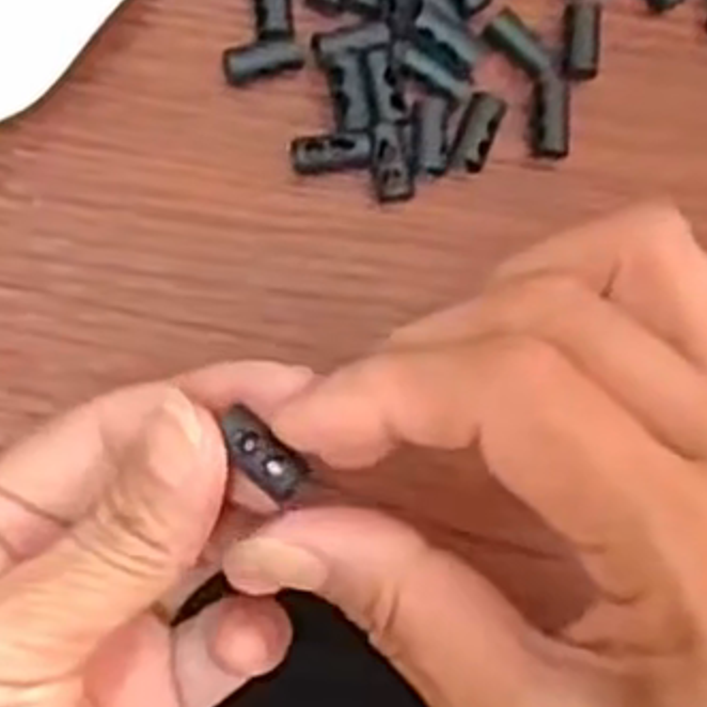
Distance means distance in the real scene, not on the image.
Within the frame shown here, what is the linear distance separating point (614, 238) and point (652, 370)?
0.091 feet

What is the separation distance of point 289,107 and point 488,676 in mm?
158

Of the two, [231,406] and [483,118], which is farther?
[483,118]

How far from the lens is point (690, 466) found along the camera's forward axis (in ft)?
0.737

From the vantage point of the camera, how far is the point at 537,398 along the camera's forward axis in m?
0.228

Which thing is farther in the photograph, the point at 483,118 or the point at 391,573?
the point at 483,118

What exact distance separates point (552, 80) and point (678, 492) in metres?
0.161

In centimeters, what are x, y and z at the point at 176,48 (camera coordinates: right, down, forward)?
(-4.3, -7.4, 35.2)

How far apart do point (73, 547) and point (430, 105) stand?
0.497 feet

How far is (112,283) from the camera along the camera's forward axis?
344 millimetres

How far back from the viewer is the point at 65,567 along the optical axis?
253 millimetres

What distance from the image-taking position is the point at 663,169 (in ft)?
1.242

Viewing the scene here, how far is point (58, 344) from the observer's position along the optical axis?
340 mm

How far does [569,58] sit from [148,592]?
0.586 feet

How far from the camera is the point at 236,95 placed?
1.149 ft

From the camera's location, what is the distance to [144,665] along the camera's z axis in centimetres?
30.0

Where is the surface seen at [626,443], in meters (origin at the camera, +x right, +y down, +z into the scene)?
(0.042, 0.014, 0.226)

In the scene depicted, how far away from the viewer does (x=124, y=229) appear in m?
0.345

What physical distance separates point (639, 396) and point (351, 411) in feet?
0.153

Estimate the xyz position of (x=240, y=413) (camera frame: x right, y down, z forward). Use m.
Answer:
(-0.021, 0.011, 0.263)
